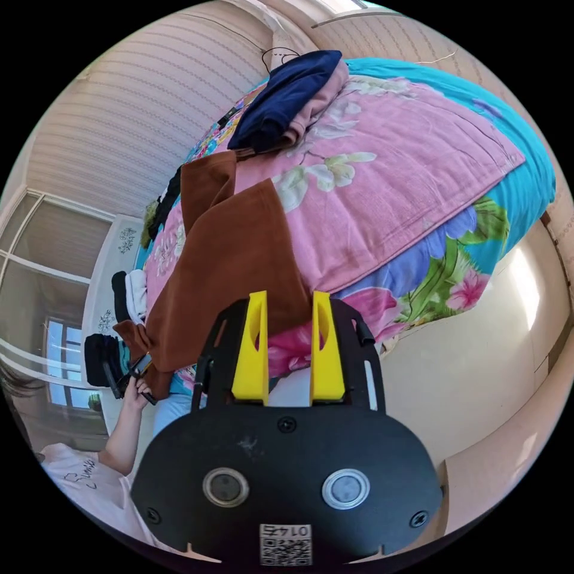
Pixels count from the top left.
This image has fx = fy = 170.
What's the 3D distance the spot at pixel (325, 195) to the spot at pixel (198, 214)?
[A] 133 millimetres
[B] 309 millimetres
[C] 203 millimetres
C
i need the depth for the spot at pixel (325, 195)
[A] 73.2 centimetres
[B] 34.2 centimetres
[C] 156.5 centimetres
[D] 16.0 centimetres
D
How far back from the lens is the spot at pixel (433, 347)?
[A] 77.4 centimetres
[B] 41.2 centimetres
B
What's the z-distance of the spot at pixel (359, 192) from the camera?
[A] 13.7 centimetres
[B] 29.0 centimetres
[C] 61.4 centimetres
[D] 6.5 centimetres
A
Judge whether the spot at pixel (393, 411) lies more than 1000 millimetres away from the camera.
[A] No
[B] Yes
A
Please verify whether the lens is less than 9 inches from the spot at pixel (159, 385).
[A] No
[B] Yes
A
